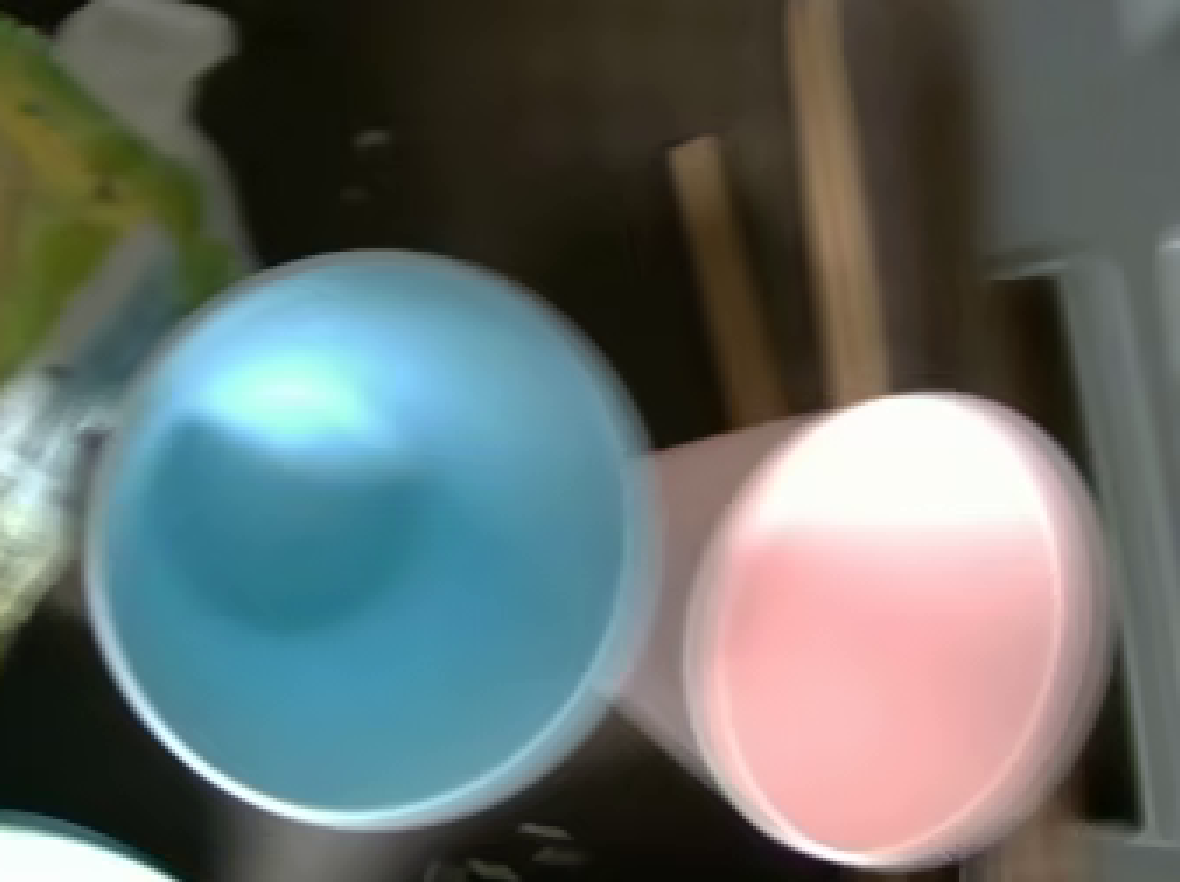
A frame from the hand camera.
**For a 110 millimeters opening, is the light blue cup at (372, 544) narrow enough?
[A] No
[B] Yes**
[B] Yes

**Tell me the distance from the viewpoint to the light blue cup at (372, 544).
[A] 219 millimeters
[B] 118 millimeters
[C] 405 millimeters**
[A] 219 millimeters

